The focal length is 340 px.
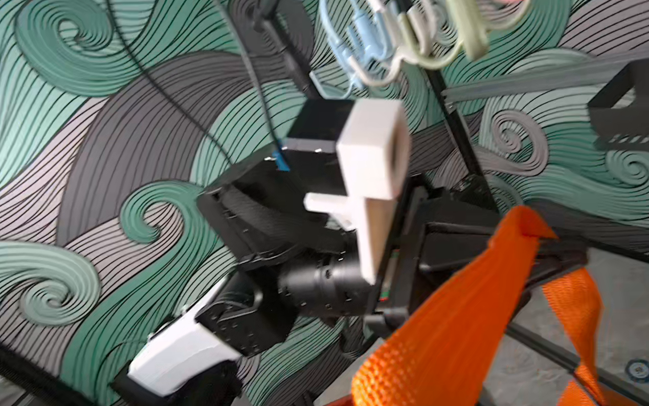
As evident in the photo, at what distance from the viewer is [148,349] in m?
0.41

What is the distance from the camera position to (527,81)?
62.6 cm

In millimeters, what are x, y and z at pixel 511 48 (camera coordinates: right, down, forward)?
(379, -290, 661)

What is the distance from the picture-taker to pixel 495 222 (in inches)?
6.57

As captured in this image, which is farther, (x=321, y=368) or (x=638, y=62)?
(x=321, y=368)

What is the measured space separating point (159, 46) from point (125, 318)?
0.49 meters

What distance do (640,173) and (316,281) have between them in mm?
674

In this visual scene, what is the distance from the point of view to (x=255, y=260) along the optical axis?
10.29 inches

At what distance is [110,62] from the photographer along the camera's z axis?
0.70 m

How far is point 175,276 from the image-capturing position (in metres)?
0.78

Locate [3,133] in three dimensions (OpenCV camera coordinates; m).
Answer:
(-0.498, -0.096, 0.676)

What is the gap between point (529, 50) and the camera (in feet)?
2.06

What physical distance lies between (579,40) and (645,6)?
0.11 m

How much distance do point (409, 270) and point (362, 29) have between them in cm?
20.8

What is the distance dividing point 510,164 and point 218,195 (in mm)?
827

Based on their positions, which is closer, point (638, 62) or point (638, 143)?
point (638, 143)

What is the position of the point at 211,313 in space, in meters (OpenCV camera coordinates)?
(-0.089, 0.087, 0.303)

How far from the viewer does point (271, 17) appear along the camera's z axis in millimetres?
462

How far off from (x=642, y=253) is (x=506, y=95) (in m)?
0.44

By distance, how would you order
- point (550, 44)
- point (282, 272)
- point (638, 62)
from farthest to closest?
1. point (550, 44)
2. point (638, 62)
3. point (282, 272)

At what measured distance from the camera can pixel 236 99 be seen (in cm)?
77.3

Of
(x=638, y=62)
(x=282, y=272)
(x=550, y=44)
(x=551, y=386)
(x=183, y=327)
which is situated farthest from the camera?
(x=550, y=44)

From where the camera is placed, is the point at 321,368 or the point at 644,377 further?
the point at 321,368
